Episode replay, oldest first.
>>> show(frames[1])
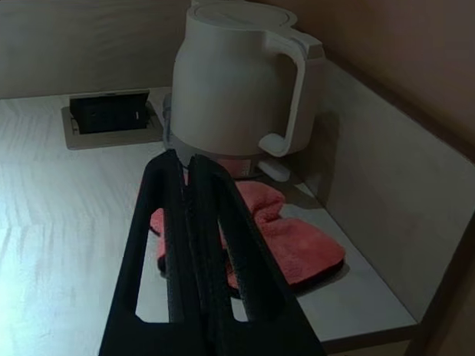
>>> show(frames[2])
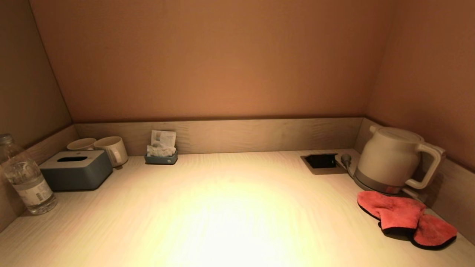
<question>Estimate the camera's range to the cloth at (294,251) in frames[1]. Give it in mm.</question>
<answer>About 491 mm</answer>
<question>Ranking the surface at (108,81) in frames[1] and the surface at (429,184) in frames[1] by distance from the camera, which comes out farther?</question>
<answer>The surface at (108,81) in frames[1]</answer>
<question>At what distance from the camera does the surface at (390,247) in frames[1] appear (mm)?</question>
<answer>About 486 mm</answer>
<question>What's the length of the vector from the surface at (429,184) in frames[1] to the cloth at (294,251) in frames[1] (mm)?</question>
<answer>About 134 mm</answer>
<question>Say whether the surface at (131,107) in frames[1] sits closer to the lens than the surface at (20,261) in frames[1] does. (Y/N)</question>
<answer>N</answer>
